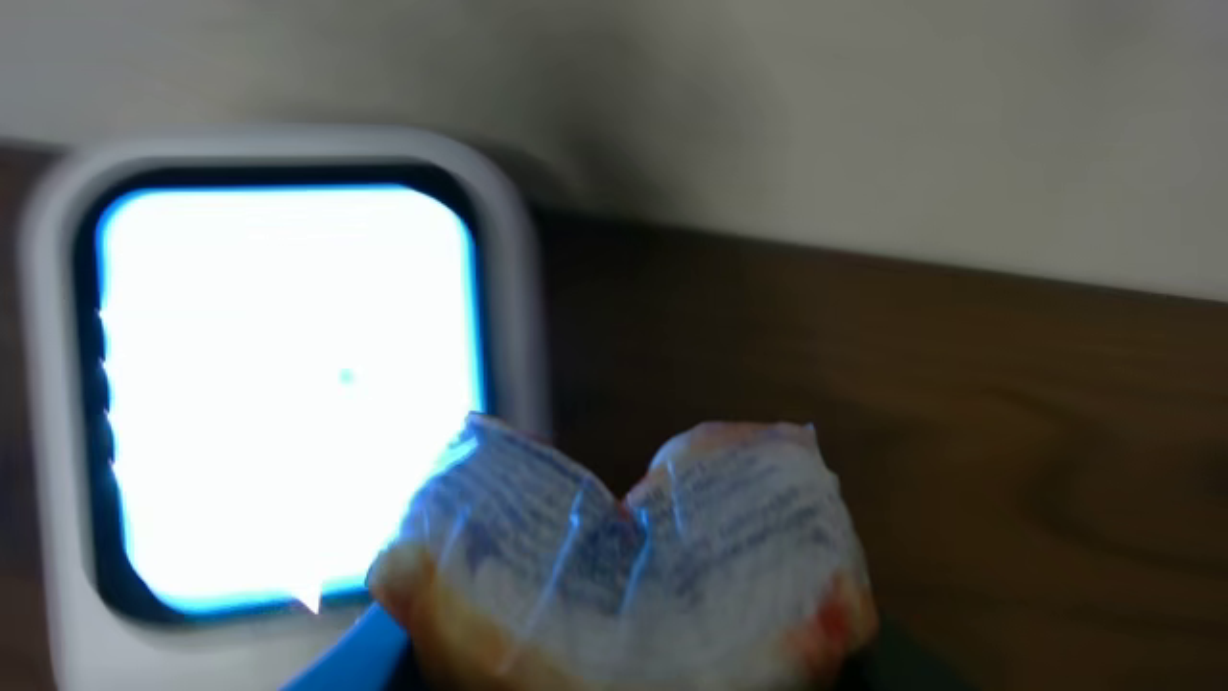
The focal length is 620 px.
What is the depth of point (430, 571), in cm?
6.4
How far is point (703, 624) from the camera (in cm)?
6.1
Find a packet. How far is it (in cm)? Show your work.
Pixel: (687, 586)
Edges: (382, 552), (860, 552)
Span in pixels = 860 - 382 = 478 px
True span ~ 5.2 cm
Depth = focal length * true span / span in pixels = 620 * 5.2 / 478 = 6.7 cm
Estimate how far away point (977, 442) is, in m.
0.223
